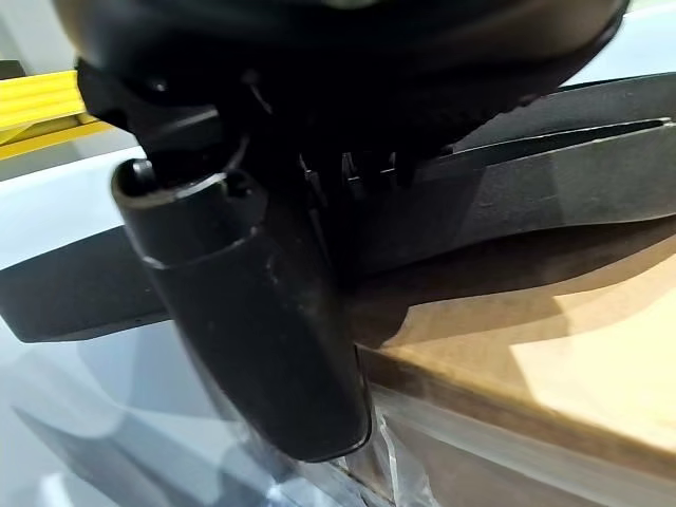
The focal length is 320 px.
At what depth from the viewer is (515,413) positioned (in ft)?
0.243

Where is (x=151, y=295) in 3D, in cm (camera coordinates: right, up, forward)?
(-5.7, -1.0, 9.8)

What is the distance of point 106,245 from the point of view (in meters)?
0.098

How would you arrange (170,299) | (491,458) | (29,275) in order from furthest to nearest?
(29,275)
(491,458)
(170,299)

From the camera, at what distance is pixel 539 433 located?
73mm

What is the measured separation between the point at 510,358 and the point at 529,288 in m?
0.026

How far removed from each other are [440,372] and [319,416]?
0.033 m

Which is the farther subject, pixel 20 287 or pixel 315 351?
pixel 20 287

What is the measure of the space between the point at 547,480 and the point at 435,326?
0.147 ft

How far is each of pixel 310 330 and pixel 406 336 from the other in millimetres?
35

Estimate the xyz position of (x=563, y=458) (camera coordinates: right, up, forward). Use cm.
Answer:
(5.2, -4.5, 7.3)

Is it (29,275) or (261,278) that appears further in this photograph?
(29,275)

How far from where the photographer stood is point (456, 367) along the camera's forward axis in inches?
3.31

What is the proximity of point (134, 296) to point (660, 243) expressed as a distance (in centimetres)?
16.4

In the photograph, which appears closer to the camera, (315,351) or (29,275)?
(315,351)

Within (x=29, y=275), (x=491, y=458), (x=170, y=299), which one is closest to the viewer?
(x=170, y=299)

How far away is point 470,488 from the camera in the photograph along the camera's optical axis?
9.7cm

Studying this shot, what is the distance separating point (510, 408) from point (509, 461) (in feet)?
0.067

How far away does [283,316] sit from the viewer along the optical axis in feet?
0.213

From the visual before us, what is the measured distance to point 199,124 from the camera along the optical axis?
0.199 ft

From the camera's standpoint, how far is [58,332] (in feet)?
0.380

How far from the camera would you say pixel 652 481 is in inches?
2.49

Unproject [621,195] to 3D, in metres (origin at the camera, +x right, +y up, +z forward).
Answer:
(0.083, 0.020, 0.093)
